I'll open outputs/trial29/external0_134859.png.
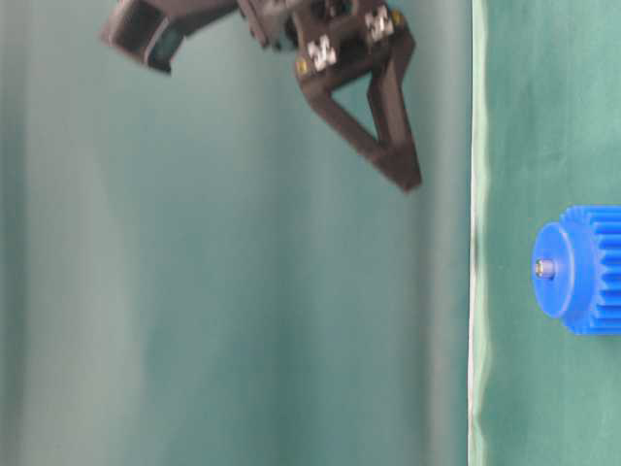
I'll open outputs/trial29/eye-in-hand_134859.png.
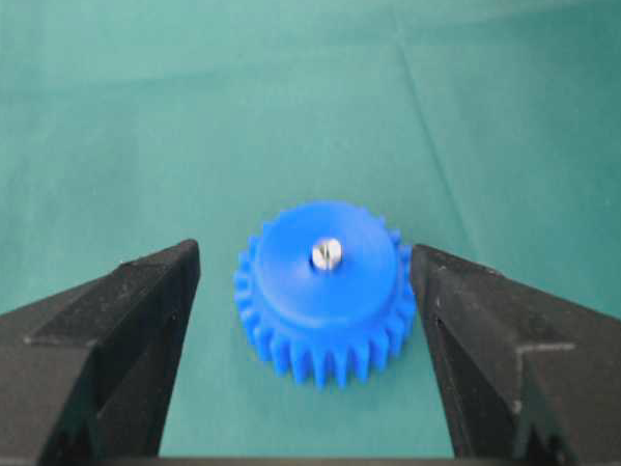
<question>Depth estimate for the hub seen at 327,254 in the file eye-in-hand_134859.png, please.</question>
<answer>Looks like 10.8 inches.</answer>
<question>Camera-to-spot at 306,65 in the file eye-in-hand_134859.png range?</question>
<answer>Somewhere near 15.6 inches.</answer>
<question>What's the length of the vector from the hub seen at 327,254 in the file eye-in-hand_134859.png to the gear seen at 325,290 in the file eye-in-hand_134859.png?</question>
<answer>My estimate is 0.6 inches.</answer>
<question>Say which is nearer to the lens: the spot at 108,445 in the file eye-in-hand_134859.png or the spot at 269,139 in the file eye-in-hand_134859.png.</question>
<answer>That's the spot at 108,445 in the file eye-in-hand_134859.png.</answer>
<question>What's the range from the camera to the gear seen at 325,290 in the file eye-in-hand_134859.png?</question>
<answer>About 10.5 inches.</answer>
